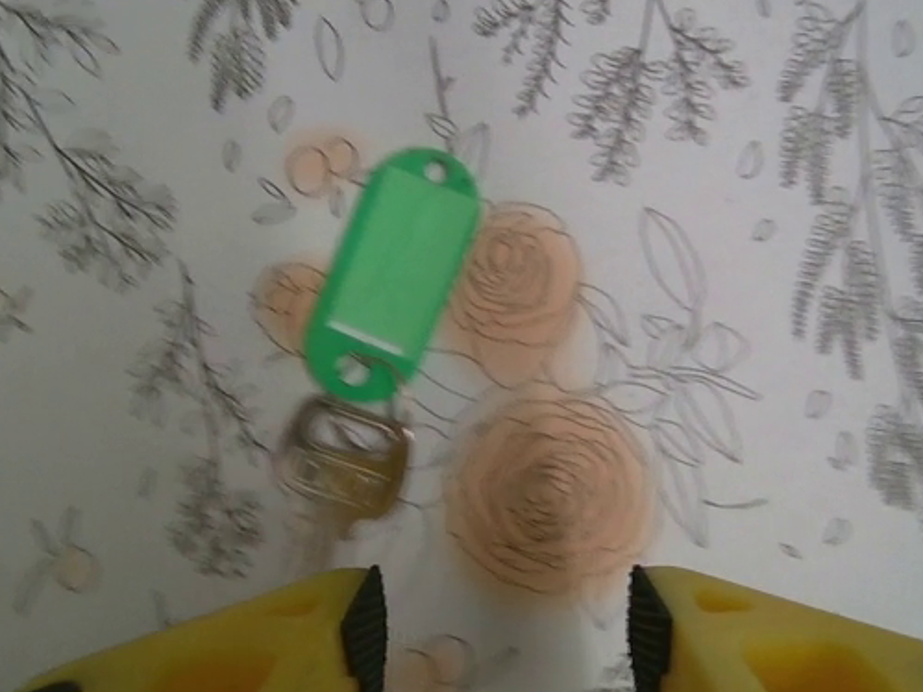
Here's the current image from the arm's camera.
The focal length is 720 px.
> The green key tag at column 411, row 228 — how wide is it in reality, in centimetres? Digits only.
2.2
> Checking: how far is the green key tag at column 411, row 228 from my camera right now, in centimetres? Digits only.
13.2
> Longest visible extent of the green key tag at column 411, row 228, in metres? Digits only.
0.049
